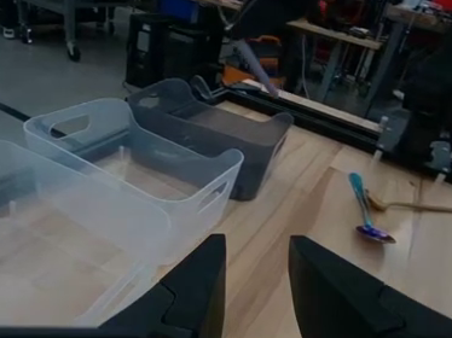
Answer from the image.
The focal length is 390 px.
the iridescent blue utensil horizontal side vs hand = Right
the iridescent blue utensil forward distance from tips along the tool axis = 31.9 cm
